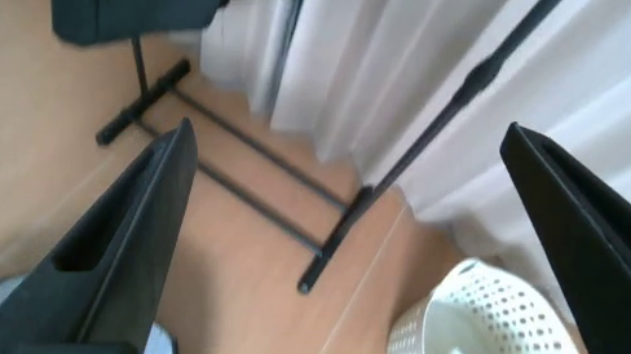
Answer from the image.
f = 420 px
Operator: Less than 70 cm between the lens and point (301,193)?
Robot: No.
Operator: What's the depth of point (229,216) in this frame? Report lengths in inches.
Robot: 49.8 in.
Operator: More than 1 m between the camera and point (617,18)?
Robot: No.
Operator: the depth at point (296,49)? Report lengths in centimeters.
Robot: 110.0 cm.
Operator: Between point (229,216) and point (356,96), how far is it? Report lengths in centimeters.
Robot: 51.1 cm.
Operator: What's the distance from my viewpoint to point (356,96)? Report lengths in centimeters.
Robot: 114.4 cm.
